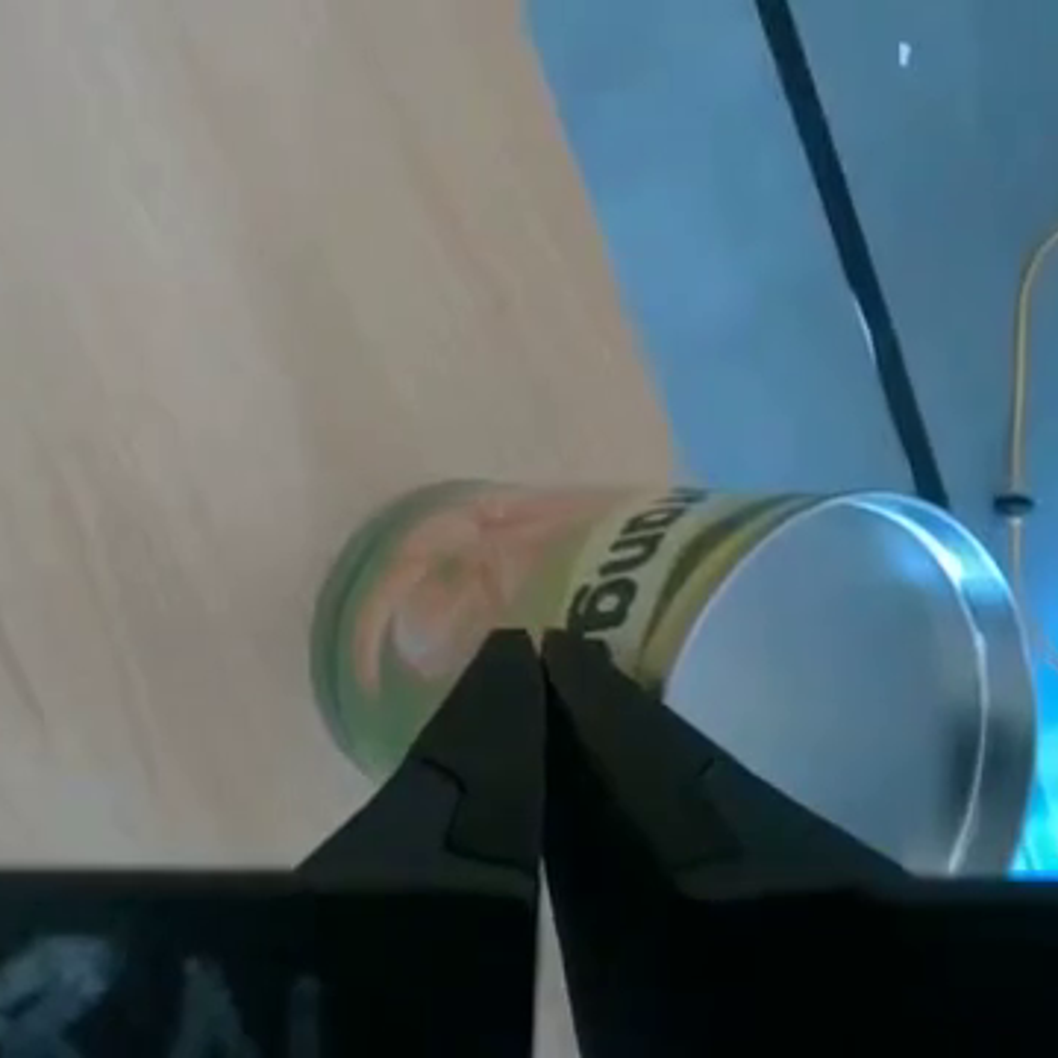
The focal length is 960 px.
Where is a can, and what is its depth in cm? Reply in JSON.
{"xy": [806, 618], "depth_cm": 12.3}
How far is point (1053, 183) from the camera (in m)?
1.85
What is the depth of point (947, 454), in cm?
174.9
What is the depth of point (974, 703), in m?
0.14
